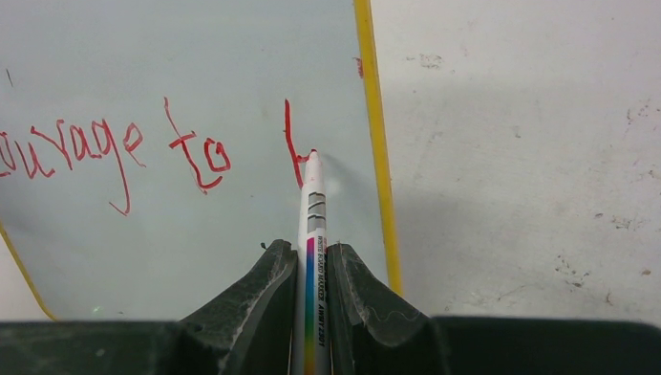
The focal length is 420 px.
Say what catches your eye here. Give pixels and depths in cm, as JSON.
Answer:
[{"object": "white marker", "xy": [311, 258], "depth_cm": 13.0}]

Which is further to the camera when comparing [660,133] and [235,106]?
[660,133]

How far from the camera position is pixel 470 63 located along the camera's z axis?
39.5cm

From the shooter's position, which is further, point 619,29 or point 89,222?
point 619,29

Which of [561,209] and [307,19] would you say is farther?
[561,209]

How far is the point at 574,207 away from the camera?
30.2cm

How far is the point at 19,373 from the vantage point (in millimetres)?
29

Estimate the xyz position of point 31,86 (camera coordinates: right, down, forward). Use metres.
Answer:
(-0.196, -0.066, 0.265)

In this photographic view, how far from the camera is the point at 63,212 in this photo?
30.8 cm

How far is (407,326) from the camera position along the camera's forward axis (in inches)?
2.88

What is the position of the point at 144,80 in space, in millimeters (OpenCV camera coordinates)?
(-105, -60, 232)

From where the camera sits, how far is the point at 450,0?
1.446 feet

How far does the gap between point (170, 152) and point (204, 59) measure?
64 mm

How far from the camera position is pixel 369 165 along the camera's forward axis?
8.04 inches

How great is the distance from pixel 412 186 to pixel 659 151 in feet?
0.582

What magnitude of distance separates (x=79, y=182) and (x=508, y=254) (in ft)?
1.019

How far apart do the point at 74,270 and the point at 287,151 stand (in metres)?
0.238

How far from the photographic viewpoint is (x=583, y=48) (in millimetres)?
362
